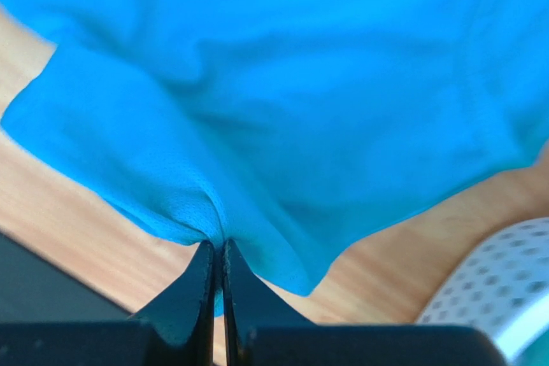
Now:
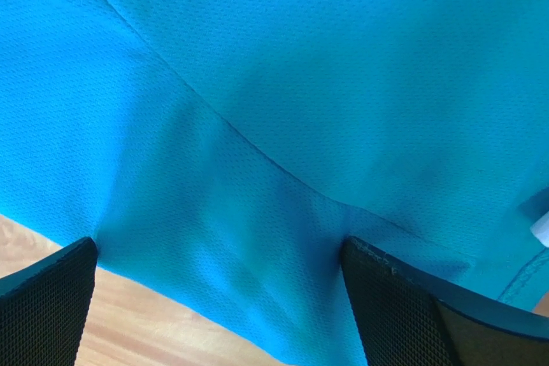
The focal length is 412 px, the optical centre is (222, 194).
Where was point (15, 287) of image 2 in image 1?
on the gripper
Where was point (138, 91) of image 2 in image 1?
out of view
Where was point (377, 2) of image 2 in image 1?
out of view
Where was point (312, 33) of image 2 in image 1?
out of view
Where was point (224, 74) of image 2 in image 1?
out of view
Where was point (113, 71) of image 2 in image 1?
out of view
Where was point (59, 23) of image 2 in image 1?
out of view
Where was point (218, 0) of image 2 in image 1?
out of view
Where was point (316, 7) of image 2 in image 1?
out of view
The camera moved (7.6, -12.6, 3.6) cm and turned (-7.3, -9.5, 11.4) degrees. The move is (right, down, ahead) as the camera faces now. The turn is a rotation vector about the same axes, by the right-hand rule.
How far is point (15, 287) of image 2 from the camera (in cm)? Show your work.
In image 1: it moves with the camera, so can't triangulate
Depth by eye ≈ 9.6 cm
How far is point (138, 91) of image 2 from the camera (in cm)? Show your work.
In image 1: out of view, so can't triangulate
Depth by eye ≈ 12.8 cm
